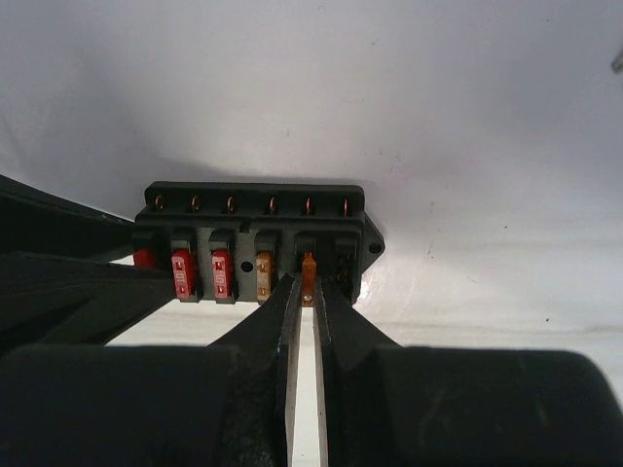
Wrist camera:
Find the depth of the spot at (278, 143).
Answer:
16.0 centimeters
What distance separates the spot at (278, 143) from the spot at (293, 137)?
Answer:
0.7 centimeters
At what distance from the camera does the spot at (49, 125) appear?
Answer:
16.1 centimeters
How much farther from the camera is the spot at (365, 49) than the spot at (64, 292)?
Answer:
3.5 centimeters
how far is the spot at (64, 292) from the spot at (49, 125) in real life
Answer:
9.3 centimeters
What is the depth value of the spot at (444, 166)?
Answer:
16.1 centimeters
